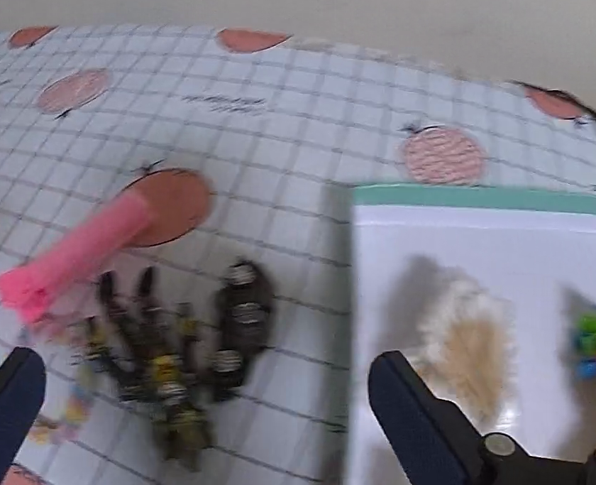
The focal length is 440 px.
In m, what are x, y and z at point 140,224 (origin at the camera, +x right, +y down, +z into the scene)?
(-0.094, -0.011, 0.251)

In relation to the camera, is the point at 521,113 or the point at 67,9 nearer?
the point at 521,113

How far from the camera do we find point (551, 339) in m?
0.22

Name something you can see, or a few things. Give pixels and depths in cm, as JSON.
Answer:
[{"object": "mint-rimmed tray", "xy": [514, 199], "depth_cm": 24.9}, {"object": "pink stick", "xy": [81, 254], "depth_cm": 23.0}, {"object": "checked tablecloth", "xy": [266, 99], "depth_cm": 33.2}]

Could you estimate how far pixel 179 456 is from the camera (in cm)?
17.0

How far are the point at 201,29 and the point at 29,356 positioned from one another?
0.39m

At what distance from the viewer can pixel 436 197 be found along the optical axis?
9.78 inches

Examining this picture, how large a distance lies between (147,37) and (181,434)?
0.38 m

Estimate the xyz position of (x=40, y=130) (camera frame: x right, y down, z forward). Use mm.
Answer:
(-219, -99, 322)

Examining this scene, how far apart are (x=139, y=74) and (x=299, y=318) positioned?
27.0cm

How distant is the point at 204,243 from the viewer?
0.26 m

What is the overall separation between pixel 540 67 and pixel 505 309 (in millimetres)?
314

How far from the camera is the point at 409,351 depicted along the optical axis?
0.654 ft

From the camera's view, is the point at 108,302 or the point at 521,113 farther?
the point at 521,113

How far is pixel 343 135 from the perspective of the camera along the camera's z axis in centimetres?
30.8

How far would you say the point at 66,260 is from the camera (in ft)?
0.74

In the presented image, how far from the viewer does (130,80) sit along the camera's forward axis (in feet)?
1.16

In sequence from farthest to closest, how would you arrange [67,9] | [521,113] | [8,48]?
[67,9] > [8,48] > [521,113]
